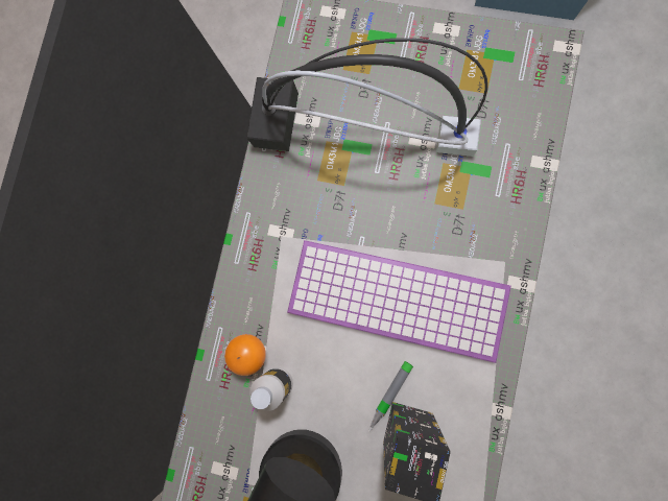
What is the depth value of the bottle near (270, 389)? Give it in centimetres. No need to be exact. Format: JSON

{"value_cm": 66}

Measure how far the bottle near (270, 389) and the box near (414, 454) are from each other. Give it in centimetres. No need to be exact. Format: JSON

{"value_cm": 23}

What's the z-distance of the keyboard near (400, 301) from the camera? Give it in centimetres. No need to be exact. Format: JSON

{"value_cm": 73}

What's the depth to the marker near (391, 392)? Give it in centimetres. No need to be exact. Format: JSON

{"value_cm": 71}

